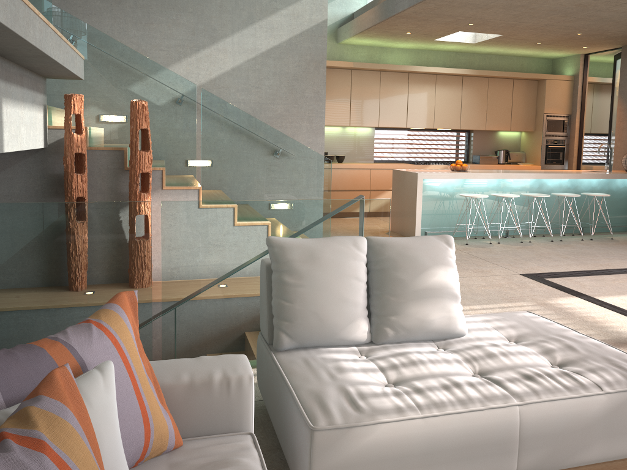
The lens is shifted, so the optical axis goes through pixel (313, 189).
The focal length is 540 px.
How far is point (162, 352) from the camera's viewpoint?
117 inches

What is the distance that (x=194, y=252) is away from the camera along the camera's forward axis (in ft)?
9.72

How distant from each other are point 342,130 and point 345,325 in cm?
730

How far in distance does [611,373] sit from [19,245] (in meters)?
2.78

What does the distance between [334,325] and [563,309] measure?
9.01ft

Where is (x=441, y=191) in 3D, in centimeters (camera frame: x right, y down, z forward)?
(175, 2, 739)

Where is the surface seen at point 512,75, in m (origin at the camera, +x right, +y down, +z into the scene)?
(3.54, -2.03, 9.63)

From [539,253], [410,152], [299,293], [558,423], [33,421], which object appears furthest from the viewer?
[410,152]

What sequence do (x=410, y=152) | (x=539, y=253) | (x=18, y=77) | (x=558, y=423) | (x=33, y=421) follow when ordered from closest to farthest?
(x=33, y=421) → (x=558, y=423) → (x=18, y=77) → (x=539, y=253) → (x=410, y=152)

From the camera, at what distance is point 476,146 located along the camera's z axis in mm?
10281

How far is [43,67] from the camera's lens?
12.3 ft

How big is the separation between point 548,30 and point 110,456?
322 inches

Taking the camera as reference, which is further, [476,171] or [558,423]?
[476,171]

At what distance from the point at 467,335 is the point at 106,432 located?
6.14 feet

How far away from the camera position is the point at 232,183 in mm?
5107

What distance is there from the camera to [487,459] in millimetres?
1930

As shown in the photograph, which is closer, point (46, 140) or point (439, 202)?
point (46, 140)

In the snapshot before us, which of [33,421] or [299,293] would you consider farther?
[299,293]

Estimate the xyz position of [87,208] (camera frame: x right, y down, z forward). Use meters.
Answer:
(-1.16, 0.10, 2.79)

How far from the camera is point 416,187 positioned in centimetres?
713

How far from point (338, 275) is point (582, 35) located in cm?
742

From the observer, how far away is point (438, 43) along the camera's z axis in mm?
9067

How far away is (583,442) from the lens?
80.4 inches
